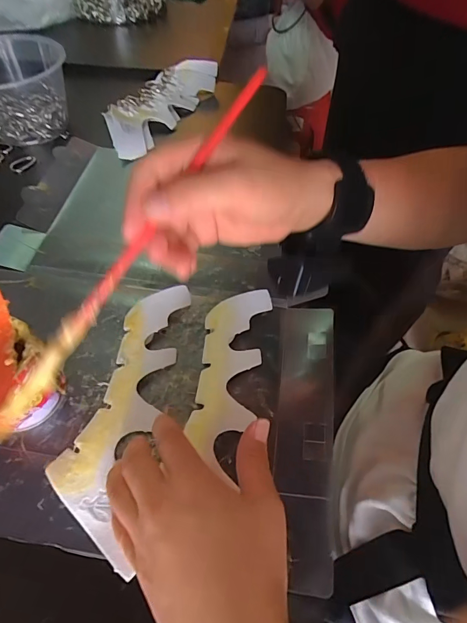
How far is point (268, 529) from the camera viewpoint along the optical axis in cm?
18.8

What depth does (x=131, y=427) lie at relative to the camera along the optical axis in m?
0.289

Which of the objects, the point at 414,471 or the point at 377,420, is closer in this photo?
the point at 414,471

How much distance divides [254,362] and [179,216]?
0.162 meters

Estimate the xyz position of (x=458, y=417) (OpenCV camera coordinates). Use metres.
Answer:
(0.138, 0.065, 0.228)

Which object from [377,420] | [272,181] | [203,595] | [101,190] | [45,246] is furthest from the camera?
[101,190]

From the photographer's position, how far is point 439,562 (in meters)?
0.260

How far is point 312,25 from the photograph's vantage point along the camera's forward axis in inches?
36.09

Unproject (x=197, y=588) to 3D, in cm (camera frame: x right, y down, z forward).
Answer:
(-1.6, 12.2, 16.3)

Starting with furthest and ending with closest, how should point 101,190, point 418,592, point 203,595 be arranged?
point 101,190, point 418,592, point 203,595

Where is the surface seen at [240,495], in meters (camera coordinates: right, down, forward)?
(0.004, 0.100, 0.201)

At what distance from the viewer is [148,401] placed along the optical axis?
11.95 inches

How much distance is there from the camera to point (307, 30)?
944mm

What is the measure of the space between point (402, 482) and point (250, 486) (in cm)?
15.6

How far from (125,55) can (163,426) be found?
2.478 feet

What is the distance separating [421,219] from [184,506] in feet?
0.871

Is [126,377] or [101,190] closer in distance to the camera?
[126,377]

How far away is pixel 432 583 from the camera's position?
0.257 meters

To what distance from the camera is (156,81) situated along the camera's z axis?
568 mm

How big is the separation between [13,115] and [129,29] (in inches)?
13.20

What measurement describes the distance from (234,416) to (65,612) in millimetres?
188

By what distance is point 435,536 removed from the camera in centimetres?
26.8

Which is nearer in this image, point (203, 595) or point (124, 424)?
point (203, 595)
